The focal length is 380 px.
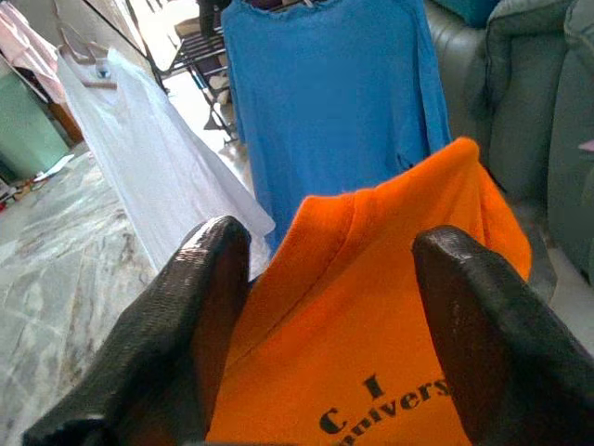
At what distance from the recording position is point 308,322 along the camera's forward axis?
0.353ft

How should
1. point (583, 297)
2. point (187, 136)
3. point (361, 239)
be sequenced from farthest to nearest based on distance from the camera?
point (583, 297) → point (187, 136) → point (361, 239)

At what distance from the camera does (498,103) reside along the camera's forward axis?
0.920 m

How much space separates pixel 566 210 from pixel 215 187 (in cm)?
76.5

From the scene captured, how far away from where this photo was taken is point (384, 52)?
563mm

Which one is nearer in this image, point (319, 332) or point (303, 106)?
point (319, 332)

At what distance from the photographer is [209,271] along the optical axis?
0.235ft

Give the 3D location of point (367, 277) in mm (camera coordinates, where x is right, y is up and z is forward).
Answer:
(20, -17, 109)

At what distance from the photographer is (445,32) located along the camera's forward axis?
987mm

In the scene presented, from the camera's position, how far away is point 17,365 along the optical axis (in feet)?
3.678

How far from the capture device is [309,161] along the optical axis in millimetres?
723

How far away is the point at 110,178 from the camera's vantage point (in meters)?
0.707

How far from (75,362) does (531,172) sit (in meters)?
1.326

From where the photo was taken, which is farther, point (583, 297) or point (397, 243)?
point (583, 297)

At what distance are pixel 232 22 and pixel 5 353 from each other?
4.031 feet

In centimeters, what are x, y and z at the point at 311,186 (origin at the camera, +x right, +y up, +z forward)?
(2.8, 6.6, 74.9)

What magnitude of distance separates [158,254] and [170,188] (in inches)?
6.98
